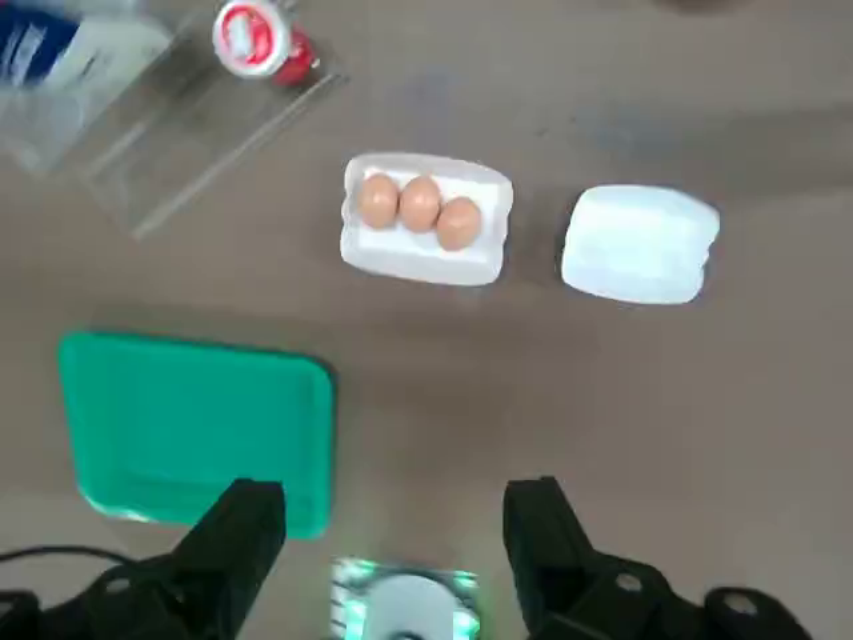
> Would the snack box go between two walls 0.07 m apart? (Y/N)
N.
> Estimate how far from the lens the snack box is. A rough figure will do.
0.55 m.
